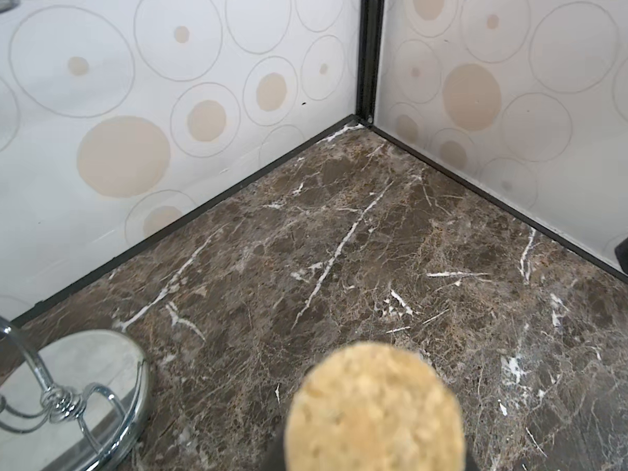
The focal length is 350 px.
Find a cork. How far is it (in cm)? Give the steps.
Position in the image: (374, 424)
Edge pixels: (284, 437), (464, 437)
Size in the image = 464 - 284 = 180 px
Physical size ~ 3.4 cm
Depth = focal length * physical size / size in the image = 350 * 3.4 / 180 = 6.6 cm
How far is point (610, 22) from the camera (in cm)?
40.8
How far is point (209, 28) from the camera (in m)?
0.43
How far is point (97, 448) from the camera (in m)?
0.31
